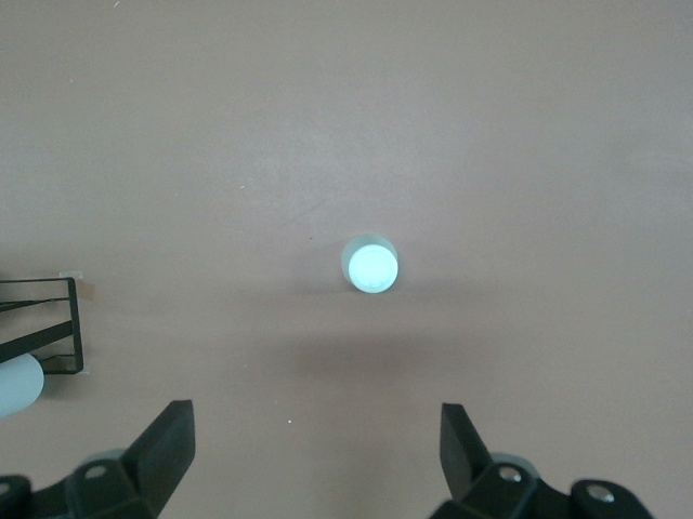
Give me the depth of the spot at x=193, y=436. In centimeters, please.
~15.8 cm

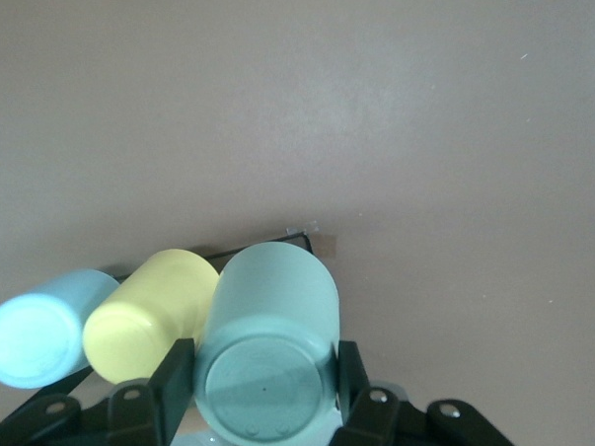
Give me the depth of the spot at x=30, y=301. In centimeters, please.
~22.8 cm

